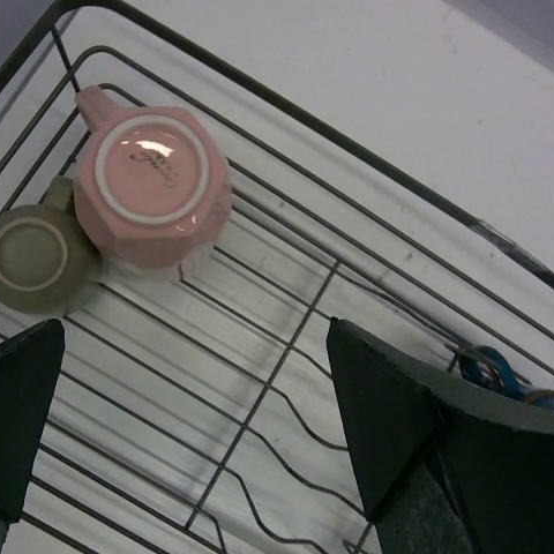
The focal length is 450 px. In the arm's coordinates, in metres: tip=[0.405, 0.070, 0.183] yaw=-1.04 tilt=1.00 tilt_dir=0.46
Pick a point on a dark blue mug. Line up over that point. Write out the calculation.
Dark blue mug: at (502, 381)
Where the gripper would land: (173, 352)
Gap right in the image ≈ 0.197 m
Gap up in the image ≈ -0.017 m
Image right, in the arm's axes = (cos(yaw), sin(yaw)) = (cos(-1.04), sin(-1.04)) = (0.506, -0.862)
Image up, in the arm's axes = (-sin(yaw), cos(yaw)) = (0.862, 0.506)
Move = gap right × image right + gap up × image up = 0.197 × (0.506, -0.862) + (-0.017) × (0.862, 0.506) = (0.085, -0.178) m
Goal = tip + move = (0.405, 0.070) + (0.085, -0.178) = (0.490, -0.108) m
Length of the move = √(0.085² + (-0.178)²) = 0.197 m
Already lined up (within 0.02 m)? 0.197 ≥ 0.02, so no
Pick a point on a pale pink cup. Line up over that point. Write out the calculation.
Pale pink cup: at (154, 189)
Where the gripper would land: (173, 352)
Gap right in the image ≈ -0.013 m
Gap up in the image ≈ 0.068 m
Image right, in the arm's axes = (cos(yaw), sin(yaw)) = (cos(-1.04), sin(-1.04)) = (0.506, -0.862)
Image up, in the arm's axes = (-sin(yaw), cos(yaw)) = (0.862, 0.506)
Move = gap right × image right + gap up × image up = -0.013 × (0.506, -0.862) + 0.068 × (0.862, 0.506) = (0.052, 0.046) m
Goal = tip + move = (0.405, 0.070) + (0.052, 0.046) = (0.457, 0.116) m
Length of the move = √(0.052² + 0.046²) = 0.069 m
Already lined up (within 0.02 m)? 0.069 ≥ 0.02, so no
